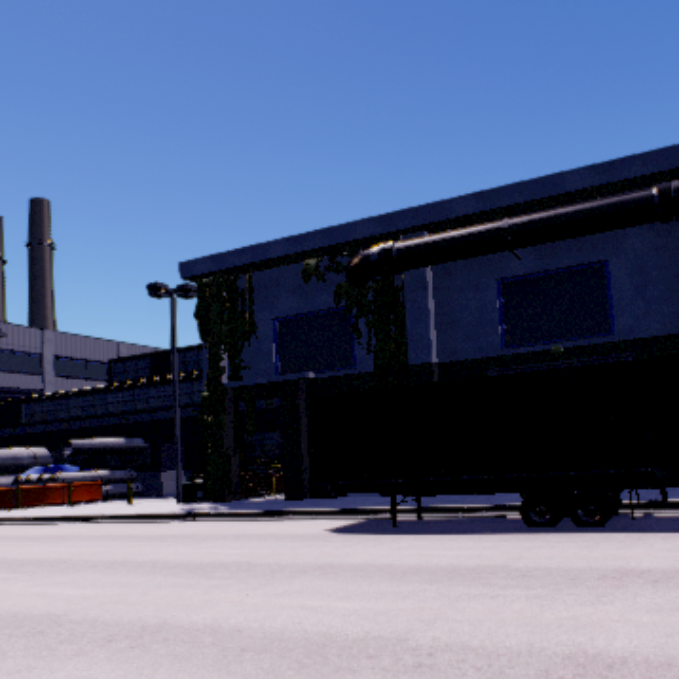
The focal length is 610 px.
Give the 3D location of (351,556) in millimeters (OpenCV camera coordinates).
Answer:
(267, 4087, 11075)

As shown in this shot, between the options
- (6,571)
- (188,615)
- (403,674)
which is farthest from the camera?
(6,571)

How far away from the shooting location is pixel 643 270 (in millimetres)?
19339

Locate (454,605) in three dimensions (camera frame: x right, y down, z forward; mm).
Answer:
(1385, 3196, 6846)

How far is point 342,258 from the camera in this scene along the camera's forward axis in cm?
2564

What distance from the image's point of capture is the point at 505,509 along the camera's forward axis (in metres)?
15.8

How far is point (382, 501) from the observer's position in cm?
2046

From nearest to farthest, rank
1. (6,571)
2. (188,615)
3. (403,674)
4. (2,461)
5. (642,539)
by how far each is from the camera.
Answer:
(403,674), (188,615), (642,539), (6,571), (2,461)

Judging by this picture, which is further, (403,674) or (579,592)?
(579,592)

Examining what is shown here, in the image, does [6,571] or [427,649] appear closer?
[427,649]

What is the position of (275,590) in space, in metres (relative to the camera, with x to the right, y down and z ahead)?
(-0.89, 3.65, 8.65)

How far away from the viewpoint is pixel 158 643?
650cm

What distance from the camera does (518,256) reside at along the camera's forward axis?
21339mm

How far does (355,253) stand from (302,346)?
4474 mm

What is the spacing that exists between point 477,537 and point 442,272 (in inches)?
510

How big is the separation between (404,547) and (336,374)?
44.8 ft

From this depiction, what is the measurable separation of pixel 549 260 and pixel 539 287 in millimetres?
967

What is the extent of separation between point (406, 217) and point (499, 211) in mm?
3469

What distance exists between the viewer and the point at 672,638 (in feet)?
16.2

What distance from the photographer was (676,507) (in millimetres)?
13629

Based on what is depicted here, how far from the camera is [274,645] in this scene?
236 inches

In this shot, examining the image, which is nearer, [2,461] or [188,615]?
[188,615]

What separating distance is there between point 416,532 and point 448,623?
7.83 m
